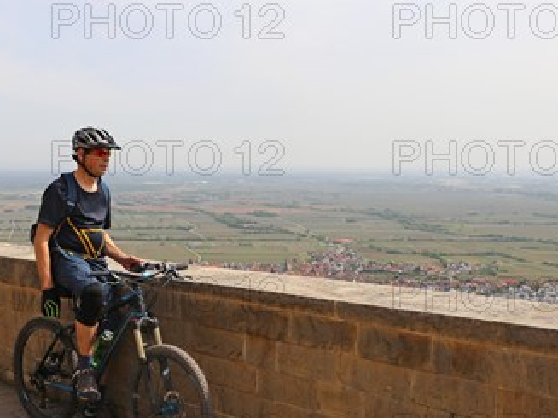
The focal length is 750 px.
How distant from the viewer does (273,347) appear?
4.24 m

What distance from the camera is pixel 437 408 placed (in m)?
3.60

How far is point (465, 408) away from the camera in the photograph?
3.51 metres

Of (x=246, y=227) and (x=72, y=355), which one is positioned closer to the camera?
(x=72, y=355)

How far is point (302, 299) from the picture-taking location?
4073mm

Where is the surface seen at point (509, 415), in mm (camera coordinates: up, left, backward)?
(-900, -998, -3376)

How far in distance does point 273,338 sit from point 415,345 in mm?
887

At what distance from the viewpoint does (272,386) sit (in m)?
4.25

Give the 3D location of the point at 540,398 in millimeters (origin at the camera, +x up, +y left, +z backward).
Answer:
(-801, -1097, -3284)

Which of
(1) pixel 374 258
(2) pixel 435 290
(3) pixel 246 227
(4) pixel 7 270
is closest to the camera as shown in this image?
(2) pixel 435 290

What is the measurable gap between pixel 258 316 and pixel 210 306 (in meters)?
0.38

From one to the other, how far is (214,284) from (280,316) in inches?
21.0

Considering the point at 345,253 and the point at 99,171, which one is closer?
the point at 99,171

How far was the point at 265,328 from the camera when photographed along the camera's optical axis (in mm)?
4273

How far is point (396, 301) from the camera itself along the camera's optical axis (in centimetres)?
390

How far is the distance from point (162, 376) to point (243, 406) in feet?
1.64

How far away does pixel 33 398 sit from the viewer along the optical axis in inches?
206

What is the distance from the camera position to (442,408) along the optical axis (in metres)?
3.58

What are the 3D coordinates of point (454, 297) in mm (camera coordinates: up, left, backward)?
(-454, -894, -3937)

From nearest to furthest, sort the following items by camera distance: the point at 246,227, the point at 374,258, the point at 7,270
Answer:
1. the point at 7,270
2. the point at 374,258
3. the point at 246,227

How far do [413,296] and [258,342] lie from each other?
0.92m

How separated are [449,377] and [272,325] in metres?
1.08
